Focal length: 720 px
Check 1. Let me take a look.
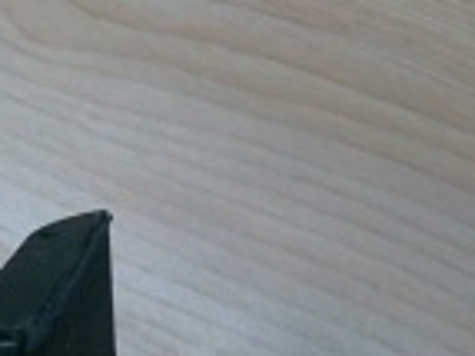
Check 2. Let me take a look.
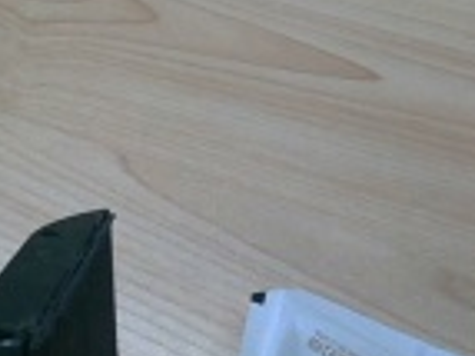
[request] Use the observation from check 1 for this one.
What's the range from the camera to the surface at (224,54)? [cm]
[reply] 18.0
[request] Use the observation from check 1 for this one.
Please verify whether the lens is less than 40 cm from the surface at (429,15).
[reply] yes
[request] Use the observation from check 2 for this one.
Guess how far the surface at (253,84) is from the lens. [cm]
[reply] 20.9
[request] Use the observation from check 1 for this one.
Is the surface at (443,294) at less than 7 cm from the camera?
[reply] no
